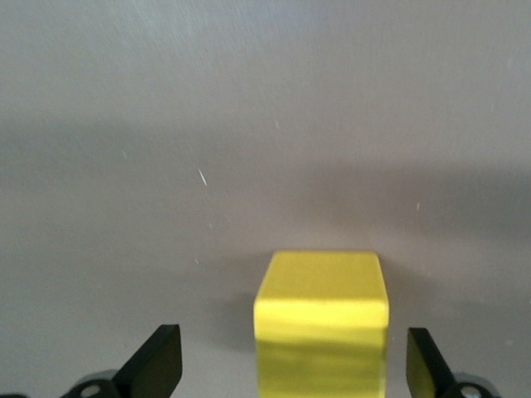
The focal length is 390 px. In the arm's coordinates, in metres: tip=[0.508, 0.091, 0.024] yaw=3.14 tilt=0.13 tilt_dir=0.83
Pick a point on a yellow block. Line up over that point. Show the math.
Yellow block: at (322, 300)
Where the gripper would land: (297, 337)
Offset right in the image ≈ 0.012 m
Offset up in the image ≈ 0.022 m
Image right, in the arm's axes = (cos(yaw), sin(yaw)) = (cos(3.14), sin(3.14)) = (-1.000, 0.002)
Image up, in the arm's axes = (-sin(yaw), cos(yaw)) = (-0.002, -1.000)
Move = offset right × image right + offset up × image up = 0.012 × (-1.000, 0.002) + 0.022 × (-0.002, -1.000) = (-0.012, -0.022) m
Goal = tip + move = (0.508, 0.091) + (-0.012, -0.022) = (0.496, 0.069) m
Length of the move = √((-0.012)² + (-0.022)²) = 0.025 m
Lined up already (within 0.02 m)? 0.025 ≥ 0.02, so no
